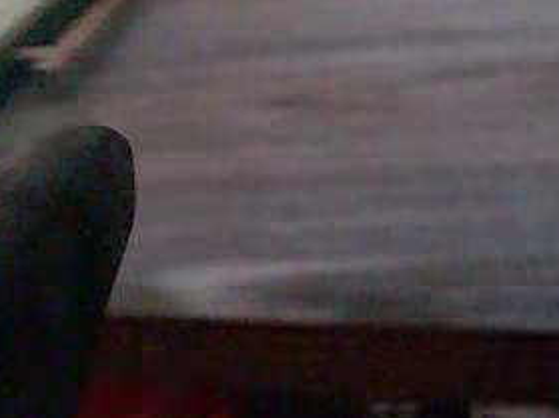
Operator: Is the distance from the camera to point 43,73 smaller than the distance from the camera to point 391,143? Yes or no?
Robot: No
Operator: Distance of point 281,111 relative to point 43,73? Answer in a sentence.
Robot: They're about 0.126 m apart.
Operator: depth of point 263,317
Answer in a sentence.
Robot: It's about 0.254 m away.
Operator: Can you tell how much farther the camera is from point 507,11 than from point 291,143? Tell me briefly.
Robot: Estimated 0.089 m.
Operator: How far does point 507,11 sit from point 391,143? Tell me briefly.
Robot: Approximately 0.146 m.
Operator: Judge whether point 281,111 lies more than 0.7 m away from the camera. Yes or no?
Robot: No
